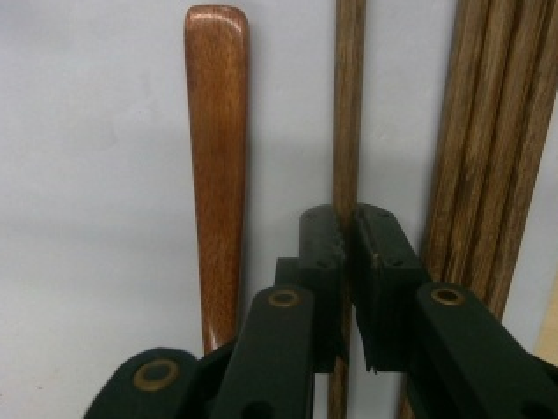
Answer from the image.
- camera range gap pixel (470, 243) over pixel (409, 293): 29 mm
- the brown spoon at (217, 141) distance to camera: 98 mm
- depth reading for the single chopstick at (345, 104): 99 mm
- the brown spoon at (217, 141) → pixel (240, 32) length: 27 mm
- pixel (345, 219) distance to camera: 98 mm
